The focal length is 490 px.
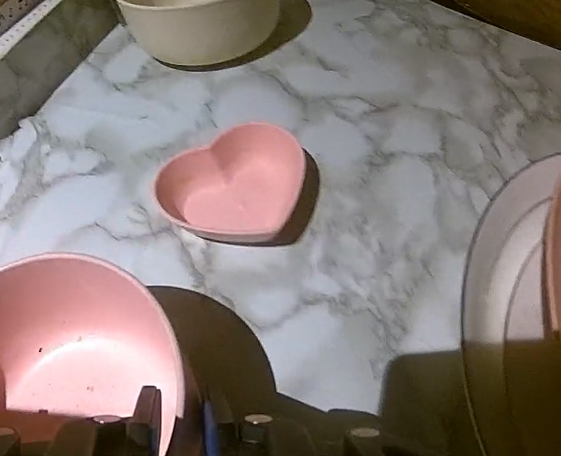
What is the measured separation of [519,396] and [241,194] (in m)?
0.165

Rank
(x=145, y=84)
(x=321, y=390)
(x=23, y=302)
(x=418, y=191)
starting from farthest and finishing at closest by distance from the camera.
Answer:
(x=145, y=84) > (x=418, y=191) > (x=321, y=390) > (x=23, y=302)

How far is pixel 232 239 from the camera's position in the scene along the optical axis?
9.12 inches

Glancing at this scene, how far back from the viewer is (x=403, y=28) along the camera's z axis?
13.31 inches

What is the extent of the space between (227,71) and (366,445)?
280mm

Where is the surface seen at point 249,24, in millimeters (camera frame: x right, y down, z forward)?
(-15, -129, 296)

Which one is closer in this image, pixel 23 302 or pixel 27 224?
pixel 23 302

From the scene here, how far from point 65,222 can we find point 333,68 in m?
0.194

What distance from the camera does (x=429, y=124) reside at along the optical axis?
0.921ft

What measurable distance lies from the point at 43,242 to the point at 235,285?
112 mm

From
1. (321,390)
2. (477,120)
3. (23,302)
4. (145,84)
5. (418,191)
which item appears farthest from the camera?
(145,84)

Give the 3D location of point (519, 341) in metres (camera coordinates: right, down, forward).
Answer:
(0.100, 0.043, 0.182)

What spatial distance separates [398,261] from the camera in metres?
0.231

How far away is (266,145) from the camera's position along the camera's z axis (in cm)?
25.6

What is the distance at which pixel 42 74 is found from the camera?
1.018 feet

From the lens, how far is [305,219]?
0.246 metres

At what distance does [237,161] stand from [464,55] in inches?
7.40

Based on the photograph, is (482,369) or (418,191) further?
(418,191)

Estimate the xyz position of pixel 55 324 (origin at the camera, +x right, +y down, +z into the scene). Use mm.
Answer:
(-85, 36, 171)

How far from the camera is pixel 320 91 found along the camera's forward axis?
30.1 cm

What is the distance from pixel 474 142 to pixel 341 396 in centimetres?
16.7

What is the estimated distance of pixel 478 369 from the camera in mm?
171

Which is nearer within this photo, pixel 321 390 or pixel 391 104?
pixel 321 390
